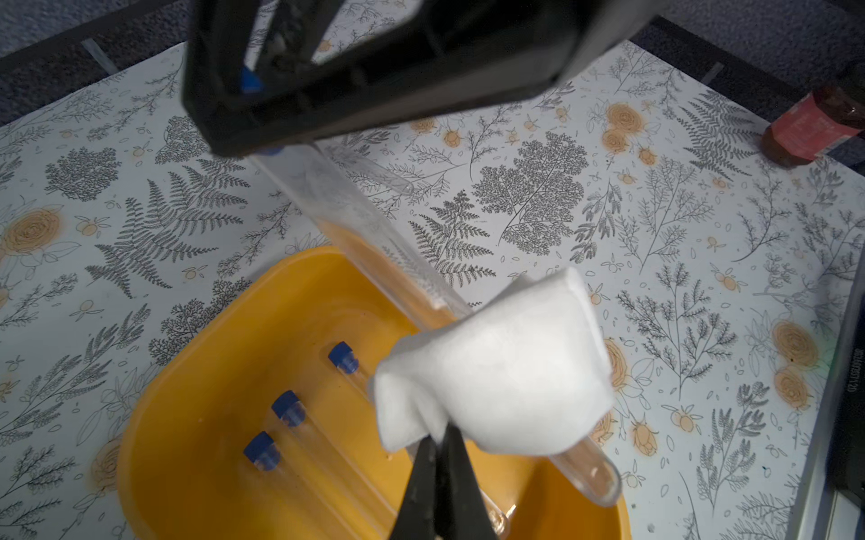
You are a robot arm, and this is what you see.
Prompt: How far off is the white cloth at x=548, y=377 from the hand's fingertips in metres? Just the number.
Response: 0.042

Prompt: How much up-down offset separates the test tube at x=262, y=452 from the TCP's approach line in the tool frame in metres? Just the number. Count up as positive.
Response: -0.097

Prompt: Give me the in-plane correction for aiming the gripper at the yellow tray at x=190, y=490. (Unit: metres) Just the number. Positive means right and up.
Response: [-0.134, -0.087]

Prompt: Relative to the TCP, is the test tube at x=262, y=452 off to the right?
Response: nope

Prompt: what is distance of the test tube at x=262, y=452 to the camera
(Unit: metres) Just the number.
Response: 0.192

